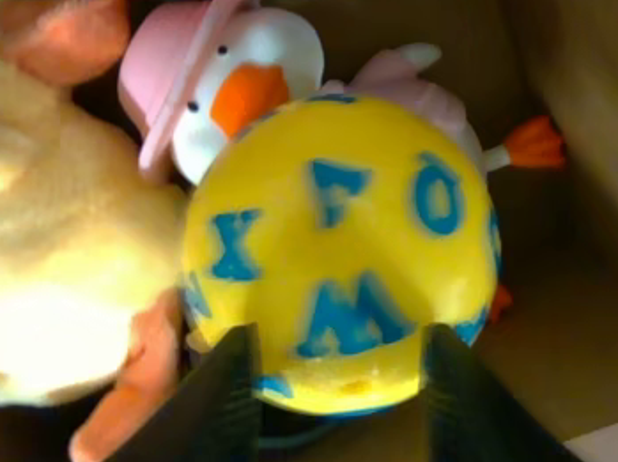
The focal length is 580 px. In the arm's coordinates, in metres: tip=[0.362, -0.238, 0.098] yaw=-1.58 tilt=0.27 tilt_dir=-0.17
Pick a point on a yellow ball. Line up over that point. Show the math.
Yellow ball: pixel (340, 222)
Where the gripper would land: (339, 354)
Gap right in the image: about 0.000 m
Gap up in the image: about 0.022 m
Image right, in the arm's axes = (cos(yaw), sin(yaw)) = (cos(-1.58), sin(-1.58)) = (-0.009, -1.000)
Image up, in the arm's axes = (-sin(yaw), cos(yaw)) = (1.000, -0.009)
Move = gap right * image right + gap up * image up = 0.000 * (-0.009, -1.000) + 0.022 * (1.000, -0.009) = (0.022, 0.000) m
New position = tip + move = (0.362, -0.238) + (0.022, 0.000) = (0.384, -0.238) m
Distance to move = sqrt(0.022^2 + 0.000^2) = 0.022 m
Lined up before the move (within 0.02 m)? 0.022 >= 0.02, so no
